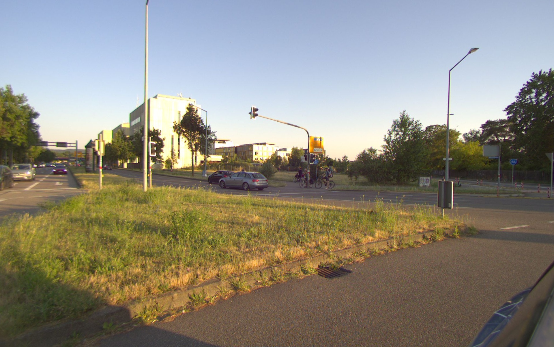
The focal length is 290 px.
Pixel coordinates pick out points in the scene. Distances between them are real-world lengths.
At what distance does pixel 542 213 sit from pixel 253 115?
55.2ft

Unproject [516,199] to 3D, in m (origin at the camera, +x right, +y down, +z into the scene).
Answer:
(14.23, 1.65, 16.77)

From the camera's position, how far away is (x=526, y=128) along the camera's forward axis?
53646 millimetres

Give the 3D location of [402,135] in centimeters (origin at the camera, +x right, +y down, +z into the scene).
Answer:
(1413, -368, 3129)

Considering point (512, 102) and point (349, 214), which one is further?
point (512, 102)

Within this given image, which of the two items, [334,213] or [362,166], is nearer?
[334,213]

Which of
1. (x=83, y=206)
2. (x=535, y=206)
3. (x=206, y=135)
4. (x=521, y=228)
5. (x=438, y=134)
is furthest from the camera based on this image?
(x=438, y=134)

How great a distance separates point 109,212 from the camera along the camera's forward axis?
7886mm

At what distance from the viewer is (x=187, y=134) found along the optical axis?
148 feet

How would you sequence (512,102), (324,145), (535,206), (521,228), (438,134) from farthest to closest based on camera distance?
1. (438,134)
2. (512,102)
3. (324,145)
4. (535,206)
5. (521,228)

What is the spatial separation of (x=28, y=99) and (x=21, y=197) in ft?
152

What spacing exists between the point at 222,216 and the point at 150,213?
1937 millimetres

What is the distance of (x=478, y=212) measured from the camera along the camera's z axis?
10.6 meters

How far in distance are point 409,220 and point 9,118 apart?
61628 millimetres

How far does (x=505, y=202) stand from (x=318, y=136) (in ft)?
48.8

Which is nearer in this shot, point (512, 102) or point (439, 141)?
point (512, 102)

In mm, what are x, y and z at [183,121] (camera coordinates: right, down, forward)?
(-13473, -7074, 43147)

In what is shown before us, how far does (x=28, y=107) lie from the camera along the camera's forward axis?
47383 millimetres

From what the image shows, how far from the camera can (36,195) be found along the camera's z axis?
14825mm

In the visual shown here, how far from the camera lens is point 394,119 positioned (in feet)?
104

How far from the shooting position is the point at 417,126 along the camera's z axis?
98.8ft

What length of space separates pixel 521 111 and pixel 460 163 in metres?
14.6

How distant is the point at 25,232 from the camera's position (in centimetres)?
541
